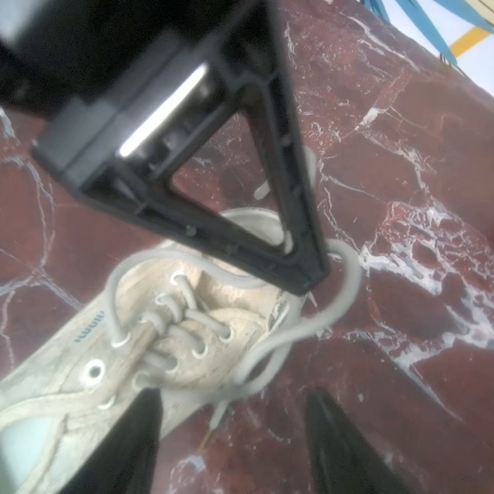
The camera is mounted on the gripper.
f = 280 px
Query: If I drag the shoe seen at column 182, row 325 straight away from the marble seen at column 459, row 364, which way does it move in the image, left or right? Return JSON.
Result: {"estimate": "left"}
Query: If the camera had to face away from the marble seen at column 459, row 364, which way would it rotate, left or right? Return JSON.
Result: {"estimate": "left"}
